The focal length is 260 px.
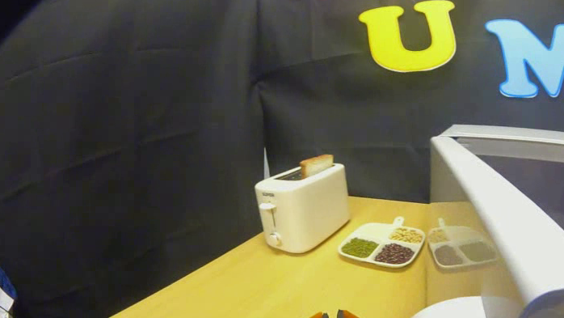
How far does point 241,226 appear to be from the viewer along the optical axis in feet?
2.986

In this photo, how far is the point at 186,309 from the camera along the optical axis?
345mm

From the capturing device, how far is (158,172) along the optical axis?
729 mm

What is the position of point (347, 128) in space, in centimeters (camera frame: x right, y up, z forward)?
(20.4, 11.6, 82.1)

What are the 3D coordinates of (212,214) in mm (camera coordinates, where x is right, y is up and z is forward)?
(-236, -199, 837)

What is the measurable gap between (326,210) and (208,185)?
0.456 meters

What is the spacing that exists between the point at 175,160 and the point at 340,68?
60.6 cm

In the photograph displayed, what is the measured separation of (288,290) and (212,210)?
0.529 meters

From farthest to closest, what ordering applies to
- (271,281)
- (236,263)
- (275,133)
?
(275,133) → (236,263) → (271,281)

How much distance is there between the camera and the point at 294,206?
46.3 centimetres

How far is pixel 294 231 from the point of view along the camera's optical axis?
47.1cm

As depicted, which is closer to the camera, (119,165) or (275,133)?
(119,165)

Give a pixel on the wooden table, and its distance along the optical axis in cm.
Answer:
(231, 306), 34.2 cm

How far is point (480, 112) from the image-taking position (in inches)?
22.07

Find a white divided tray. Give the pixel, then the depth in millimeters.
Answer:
(382, 243), 454 millimeters

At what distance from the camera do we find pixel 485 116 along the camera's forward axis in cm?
55.3

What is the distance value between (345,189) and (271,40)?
74.4cm

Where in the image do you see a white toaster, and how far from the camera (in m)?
[300,212], 0.469 m

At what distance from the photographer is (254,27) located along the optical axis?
3.164 feet

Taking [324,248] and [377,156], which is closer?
[324,248]
